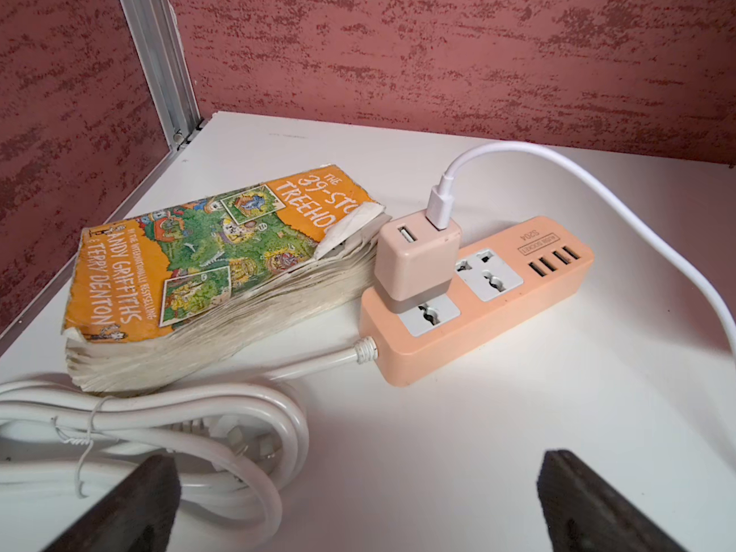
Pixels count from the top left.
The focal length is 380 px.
**Identify whichever of the charger block at pixel (416, 263) and the power strip at pixel (497, 299) lies farther from the camera.**
The power strip is the more distant one.

**Let me check the distance from the charger block at pixel (416, 263) to the power strip at pixel (497, 299).**
About 0.067m apart.

**How wide do my fingers need to spread to hold the charger block at pixel (416, 263)?**
The charger block at pixel (416, 263): about 0.045m.

